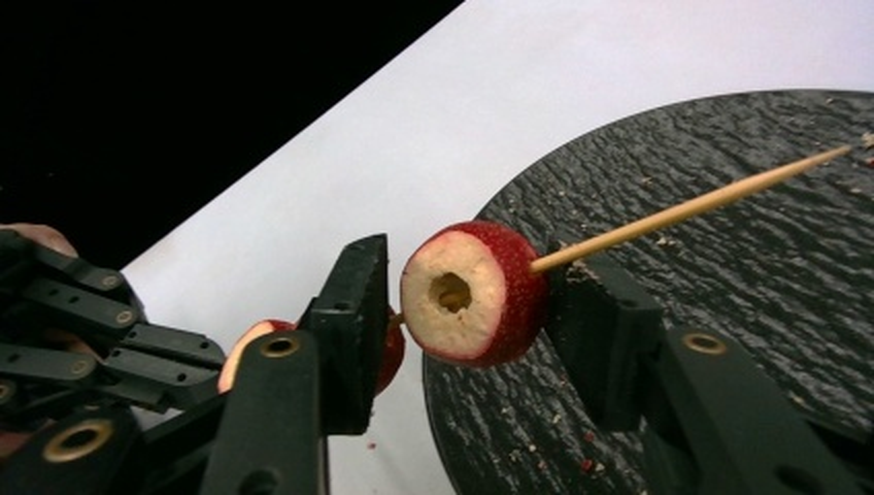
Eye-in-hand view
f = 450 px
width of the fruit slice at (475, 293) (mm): 31
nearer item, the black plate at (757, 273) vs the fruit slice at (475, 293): fruit slice
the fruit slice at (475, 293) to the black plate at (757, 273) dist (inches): 4.9
